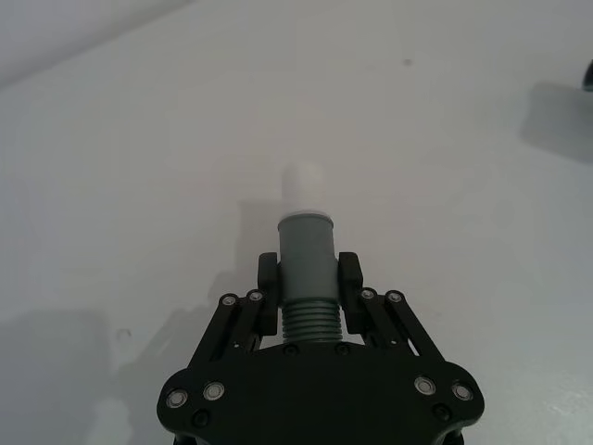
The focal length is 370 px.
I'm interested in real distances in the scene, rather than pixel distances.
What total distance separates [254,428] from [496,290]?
0.161 meters

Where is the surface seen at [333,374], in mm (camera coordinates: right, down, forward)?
(11, 43, 105)

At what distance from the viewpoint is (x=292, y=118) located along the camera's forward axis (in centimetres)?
24.3

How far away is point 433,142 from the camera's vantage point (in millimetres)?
236

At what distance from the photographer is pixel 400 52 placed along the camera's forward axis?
0.266 metres

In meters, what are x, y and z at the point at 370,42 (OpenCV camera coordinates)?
(0.055, -0.135, 0.269)

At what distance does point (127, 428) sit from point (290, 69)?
239mm

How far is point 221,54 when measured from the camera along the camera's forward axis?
0.862ft

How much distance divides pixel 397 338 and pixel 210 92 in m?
0.205

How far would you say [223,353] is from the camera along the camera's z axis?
0.432 feet

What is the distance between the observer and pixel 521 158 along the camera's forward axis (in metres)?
0.236

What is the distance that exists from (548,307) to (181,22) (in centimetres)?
30.7

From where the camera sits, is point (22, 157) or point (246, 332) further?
point (22, 157)

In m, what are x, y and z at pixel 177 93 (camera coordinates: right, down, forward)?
(-0.082, -0.091, 0.253)

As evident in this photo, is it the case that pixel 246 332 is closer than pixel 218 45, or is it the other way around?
pixel 246 332

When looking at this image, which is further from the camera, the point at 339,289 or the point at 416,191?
the point at 416,191

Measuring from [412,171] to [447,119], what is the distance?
0.172ft

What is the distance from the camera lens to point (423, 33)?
0.904 feet

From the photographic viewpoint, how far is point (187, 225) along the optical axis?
0.221 metres

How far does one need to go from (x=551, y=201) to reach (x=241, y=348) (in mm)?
210

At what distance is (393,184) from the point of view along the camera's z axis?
0.221 m
